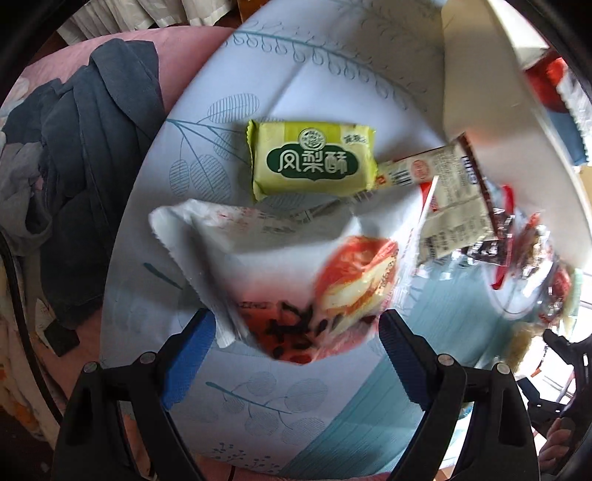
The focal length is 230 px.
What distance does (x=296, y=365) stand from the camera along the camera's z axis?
0.137 meters

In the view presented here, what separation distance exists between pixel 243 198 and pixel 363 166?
6.7cm

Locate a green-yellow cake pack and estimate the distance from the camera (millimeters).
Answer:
(313, 161), 106 millimeters

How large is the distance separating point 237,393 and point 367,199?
152mm

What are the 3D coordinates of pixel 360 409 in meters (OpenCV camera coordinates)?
(0.053, 0.127, 0.145)

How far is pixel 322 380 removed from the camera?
14.0 centimetres

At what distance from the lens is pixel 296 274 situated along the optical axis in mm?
75

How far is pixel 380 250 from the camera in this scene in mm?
79

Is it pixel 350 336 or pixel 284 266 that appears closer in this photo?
pixel 284 266

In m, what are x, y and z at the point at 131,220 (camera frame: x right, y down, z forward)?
(-0.108, -0.020, 0.122)

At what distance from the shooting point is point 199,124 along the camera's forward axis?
0.117 meters

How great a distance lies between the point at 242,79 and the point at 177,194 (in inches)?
3.38

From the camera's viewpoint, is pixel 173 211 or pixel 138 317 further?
pixel 138 317

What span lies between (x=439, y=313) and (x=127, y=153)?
0.342 m

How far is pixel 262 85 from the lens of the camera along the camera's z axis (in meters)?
0.115

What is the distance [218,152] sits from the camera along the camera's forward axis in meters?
0.120

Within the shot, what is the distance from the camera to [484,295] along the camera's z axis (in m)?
0.139

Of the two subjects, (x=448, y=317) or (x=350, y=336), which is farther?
(x=448, y=317)
